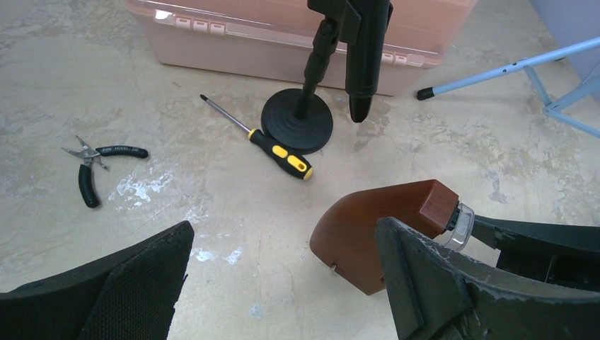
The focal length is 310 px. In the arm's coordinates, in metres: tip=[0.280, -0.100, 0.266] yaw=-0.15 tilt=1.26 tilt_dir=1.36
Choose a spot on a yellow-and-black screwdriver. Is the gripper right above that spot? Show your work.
Yellow-and-black screwdriver: at (290, 161)
Spot straight below the gripper: (256, 276)
Error right in the image ≈ 0.034 m
Error up in the image ≈ 0.146 m
Image right, in the arm's axes = (cos(yaw), sin(yaw)) = (cos(-0.15), sin(-0.15)) = (0.989, -0.149)
Image up, in the arm's axes = (-sin(yaw), cos(yaw)) = (0.149, 0.989)
Move = error right * image right + error up * image up = 0.034 * (0.989, -0.149) + 0.146 * (0.149, 0.989) = (0.055, 0.139) m
Goal = tip + move = (0.280, -0.100) + (0.055, 0.139) = (0.335, 0.039) m
Distance to move = sqrt(0.055^2 + 0.139^2) = 0.149 m
Lined up (within 0.02 m)? 0.149 >= 0.02, so no
